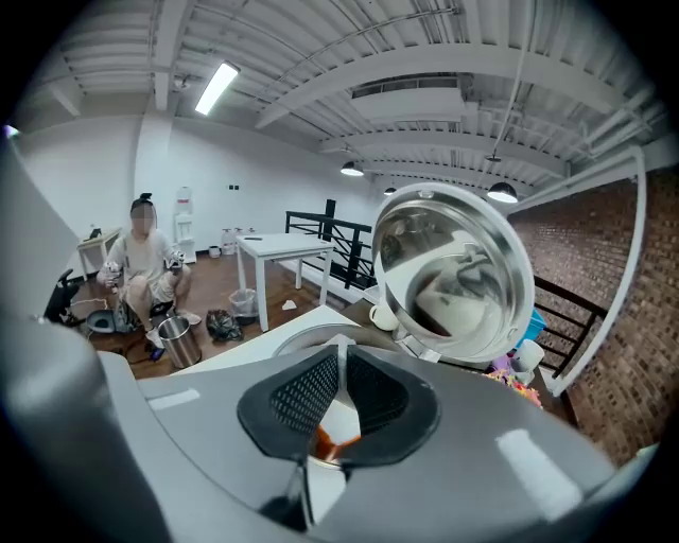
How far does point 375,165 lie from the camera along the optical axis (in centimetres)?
512.1

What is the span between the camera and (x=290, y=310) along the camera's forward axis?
1719 mm

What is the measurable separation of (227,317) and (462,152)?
524.7cm

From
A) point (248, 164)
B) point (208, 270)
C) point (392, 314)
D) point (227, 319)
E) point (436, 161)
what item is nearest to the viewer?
point (392, 314)

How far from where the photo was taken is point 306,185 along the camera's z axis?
416.6cm

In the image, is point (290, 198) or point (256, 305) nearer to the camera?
point (256, 305)

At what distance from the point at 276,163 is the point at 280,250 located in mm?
3443

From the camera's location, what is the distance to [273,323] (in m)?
1.468

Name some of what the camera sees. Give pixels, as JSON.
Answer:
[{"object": "mirror-silver teapot lid", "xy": [456, 270]}]

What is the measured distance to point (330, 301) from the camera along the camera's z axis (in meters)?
2.033

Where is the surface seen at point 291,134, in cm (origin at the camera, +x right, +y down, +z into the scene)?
(-127.3, -348.3, 330.6)

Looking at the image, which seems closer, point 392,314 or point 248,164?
point 392,314

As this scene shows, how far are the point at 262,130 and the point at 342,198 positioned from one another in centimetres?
324.3

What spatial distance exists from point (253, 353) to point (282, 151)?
4542 millimetres

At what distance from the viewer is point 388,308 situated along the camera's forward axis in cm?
48.0

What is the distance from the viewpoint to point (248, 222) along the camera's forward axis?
3.355 meters

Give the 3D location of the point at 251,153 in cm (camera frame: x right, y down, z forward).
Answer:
(-198.7, -260.0, 285.3)

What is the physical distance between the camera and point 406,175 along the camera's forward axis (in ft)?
17.755
